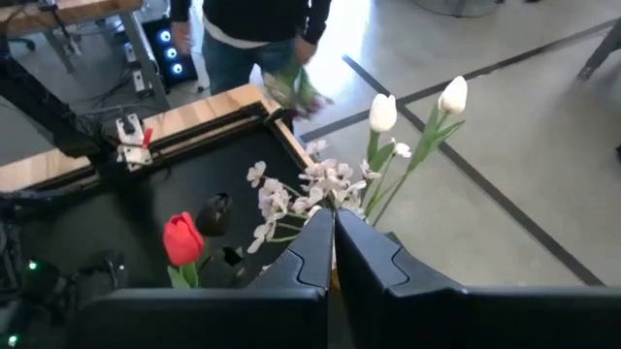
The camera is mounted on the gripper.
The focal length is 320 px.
For the red tulip near (184, 242), the width is 2.9 cm.
Comparing the red tulip near (184, 242) with the white tulip near (382, 114), the object at greater depth is the white tulip.
The breadth of the white tulip near (382, 114) is about 3.1 cm.
The vector from the white tulip near (382, 114) to the red tulip near (184, 242) has a length of 26.2 cm.
